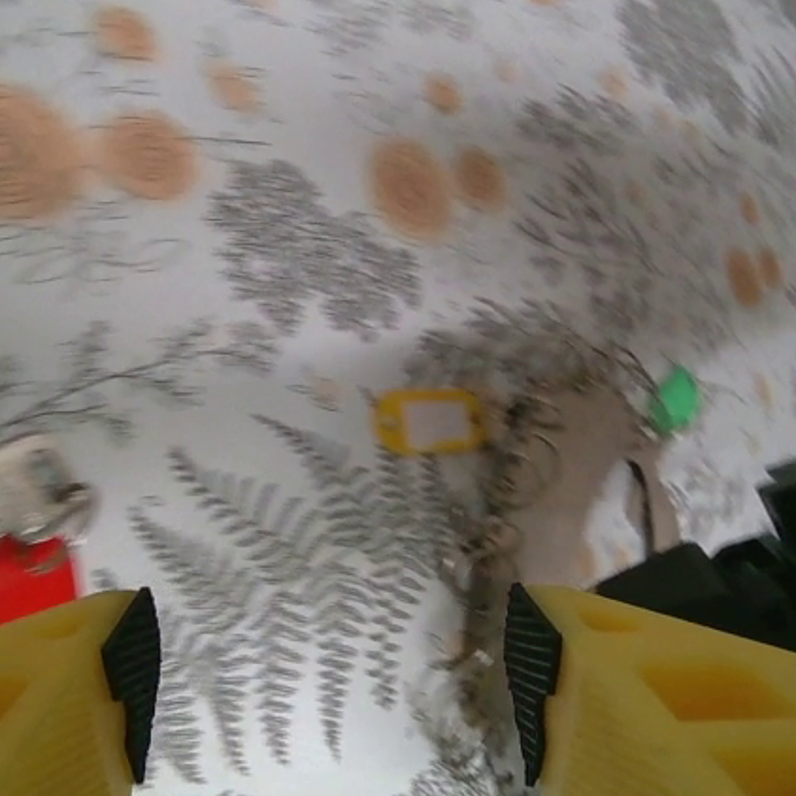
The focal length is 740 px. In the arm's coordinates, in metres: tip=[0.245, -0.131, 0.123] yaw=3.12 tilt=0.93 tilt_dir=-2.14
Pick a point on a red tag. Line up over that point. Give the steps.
Red tag: at (25, 578)
Spot straight below the gripper: (75, 604)
Error right in the image ~ -0.014 m
Error up in the image ~ 0.006 m
Image right, in the arm's axes = (cos(yaw), sin(yaw)) = (cos(3.12), sin(3.12)) = (-1.000, 0.022)
Image up, in the arm's axes = (-sin(yaw), cos(yaw)) = (-0.022, -1.000)
Move = error right * image right + error up * image up = -0.014 * (-1.000, 0.022) + 0.006 * (-0.022, -1.000) = (0.014, -0.006) m
Target = tip + move = (0.245, -0.131) + (0.014, -0.006) = (0.259, -0.137) m
Distance to move = sqrt(0.014**2 + (-0.006)**2) = 0.015 m
Lined up already (within 0.02 m)? 0.015 < 0.02, so yes
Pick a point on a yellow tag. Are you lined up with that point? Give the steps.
Yellow tag: at (419, 421)
Spot straight below the gripper: (75, 604)
Error right in the image ~ 0.114 m
Error up in the image ~ 0.057 m
Image right, in the arm's axes = (cos(yaw), sin(yaw)) = (cos(3.12), sin(3.12)) = (-1.000, 0.022)
Image up, in the arm's axes = (-sin(yaw), cos(yaw)) = (-0.022, -1.000)
Move = error right * image right + error up * image up = 0.114 * (-1.000, 0.022) + 0.057 * (-0.022, -1.000) = (-0.115, -0.054) m
Target = tip + move = (0.245, -0.131) + (-0.115, -0.054) = (0.130, -0.185) m
Distance to move = sqrt((-0.115)**2 + (-0.054)**2) = 0.127 m
Lined up (within 0.02 m)? 0.127 >= 0.02, so no
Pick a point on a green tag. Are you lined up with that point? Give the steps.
Green tag: at (676, 406)
Spot straight below the gripper: (75, 604)
Error right in the image ~ 0.277 m
Error up in the image ~ 0.082 m
Image right, in the arm's axes = (cos(yaw), sin(yaw)) = (cos(3.12), sin(3.12)) = (-1.000, 0.022)
Image up, in the arm's axes = (-sin(yaw), cos(yaw)) = (-0.022, -1.000)
Move = error right * image right + error up * image up = 0.277 * (-1.000, 0.022) + 0.082 * (-0.022, -1.000) = (-0.279, -0.076) m
Target = tip + move = (0.245, -0.131) + (-0.279, -0.076) = (-0.034, -0.207) m
Distance to move = sqrt((-0.279)**2 + (-0.076)**2) = 0.289 m
Lined up (within 0.02 m)? 0.289 >= 0.02, so no
